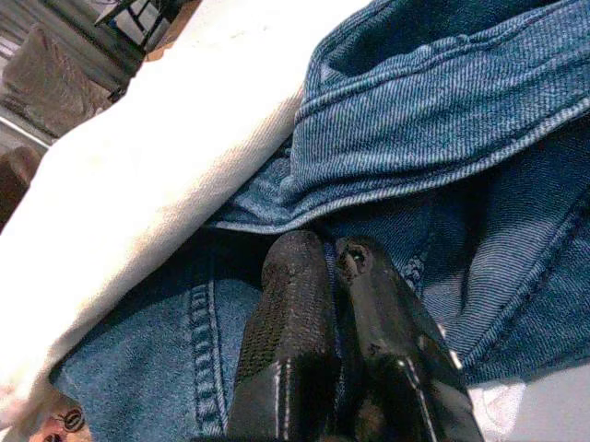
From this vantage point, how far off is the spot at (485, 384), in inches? 3.8 inches
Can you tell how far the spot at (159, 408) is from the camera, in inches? 4.3 inches
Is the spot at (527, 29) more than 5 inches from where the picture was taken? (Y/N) N
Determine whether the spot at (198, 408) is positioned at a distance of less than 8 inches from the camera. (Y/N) Y
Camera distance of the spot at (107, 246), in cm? 11.0 centimetres
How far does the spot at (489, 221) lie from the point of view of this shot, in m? 0.094 metres
